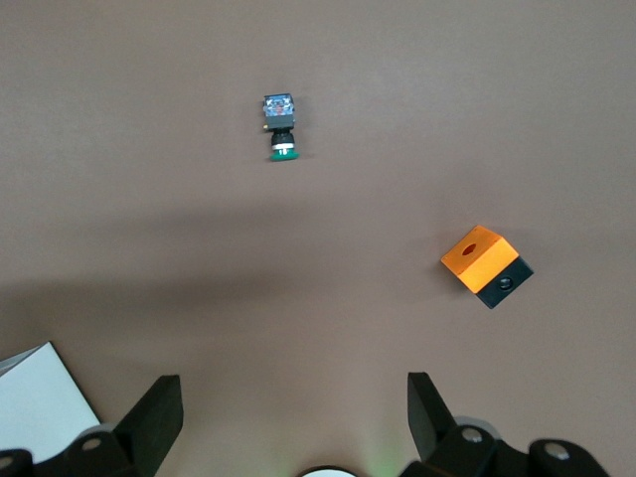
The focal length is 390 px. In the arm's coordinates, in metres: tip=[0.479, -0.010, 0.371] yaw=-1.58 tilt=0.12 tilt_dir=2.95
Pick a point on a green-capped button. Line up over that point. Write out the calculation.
Green-capped button: at (279, 125)
Spot straight below the gripper: (315, 221)
Offset right in the image ≈ -0.042 m
Offset up in the image ≈ 0.126 m
Image right, in the arm's axes = (cos(yaw), sin(yaw)) = (cos(-1.58), sin(-1.58)) = (-0.009, -1.000)
Image up, in the arm's axes = (-sin(yaw), cos(yaw)) = (1.000, -0.009)
Move = offset right × image right + offset up × image up = -0.042 × (-0.009, -1.000) + 0.126 × (1.000, -0.009) = (0.126, 0.041) m
Target = tip + move = (0.479, -0.010) + (0.126, 0.041) = (0.605, 0.031) m
Distance to move = √(0.126² + 0.041²) = 0.133 m
Lined up before moving (within 0.02 m)? 0.133 ≥ 0.02, so no
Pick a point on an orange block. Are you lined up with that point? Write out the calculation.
Orange block: at (484, 263)
Spot straight below the gripper: (315, 221)
Offset right in the image ≈ 0.207 m
Offset up in the image ≈ -0.040 m
Image right, in the arm's axes = (cos(yaw), sin(yaw)) = (cos(-1.58), sin(-1.58)) = (-0.009, -1.000)
Image up, in the arm's axes = (-sin(yaw), cos(yaw)) = (1.000, -0.009)
Move = offset right × image right + offset up × image up = 0.207 × (-0.009, -1.000) + (-0.040) × (1.000, -0.009) = (-0.042, -0.207) m
Target = tip + move = (0.479, -0.010) + (-0.042, -0.207) = (0.437, -0.217) m
Distance to move = √((-0.042)² + (-0.207)²) = 0.211 m
Lined up (within 0.02 m)? 0.211 ≥ 0.02, so no
